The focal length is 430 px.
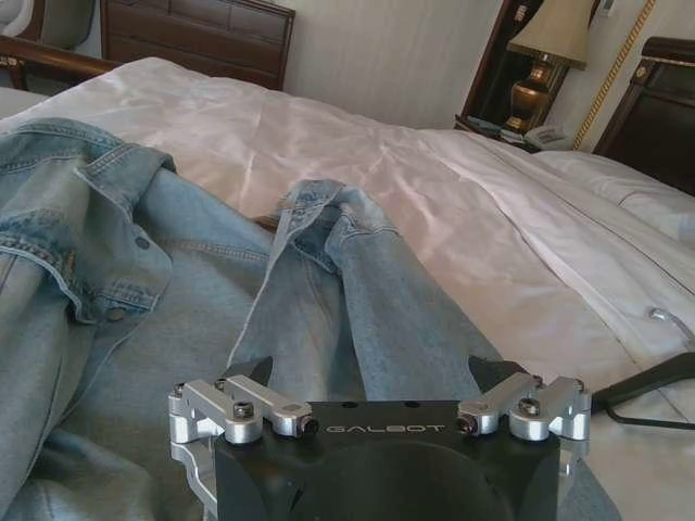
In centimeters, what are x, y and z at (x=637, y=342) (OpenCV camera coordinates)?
(41.9, 11.2, 61.8)

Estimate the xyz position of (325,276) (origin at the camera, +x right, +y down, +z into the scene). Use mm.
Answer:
(-28, 12, 494)

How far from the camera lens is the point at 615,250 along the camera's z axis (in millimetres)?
839

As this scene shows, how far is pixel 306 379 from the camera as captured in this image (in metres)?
0.332

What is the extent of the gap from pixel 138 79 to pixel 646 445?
1.377 meters

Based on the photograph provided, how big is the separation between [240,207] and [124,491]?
1.593 ft

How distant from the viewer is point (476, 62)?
3657mm

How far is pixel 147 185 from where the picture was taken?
19.78 inches

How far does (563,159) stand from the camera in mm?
1842

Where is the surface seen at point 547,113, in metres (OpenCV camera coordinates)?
(1.245, -0.959, 2.679)

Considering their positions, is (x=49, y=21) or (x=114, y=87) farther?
(x=49, y=21)

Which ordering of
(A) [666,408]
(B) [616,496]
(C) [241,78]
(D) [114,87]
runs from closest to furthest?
1. (B) [616,496]
2. (A) [666,408]
3. (D) [114,87]
4. (C) [241,78]

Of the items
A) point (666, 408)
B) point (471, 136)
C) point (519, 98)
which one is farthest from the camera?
point (519, 98)

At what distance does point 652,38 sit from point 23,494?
2.561 m

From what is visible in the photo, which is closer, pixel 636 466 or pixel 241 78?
pixel 636 466

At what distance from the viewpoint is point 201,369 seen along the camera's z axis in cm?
38.2

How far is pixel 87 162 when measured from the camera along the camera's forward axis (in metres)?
0.479

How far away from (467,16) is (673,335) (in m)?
3.567

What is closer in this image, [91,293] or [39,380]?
[39,380]

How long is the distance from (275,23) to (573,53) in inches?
72.20

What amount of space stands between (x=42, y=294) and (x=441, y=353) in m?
0.337

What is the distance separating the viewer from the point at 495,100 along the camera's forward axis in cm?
370.1

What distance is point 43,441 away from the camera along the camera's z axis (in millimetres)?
293
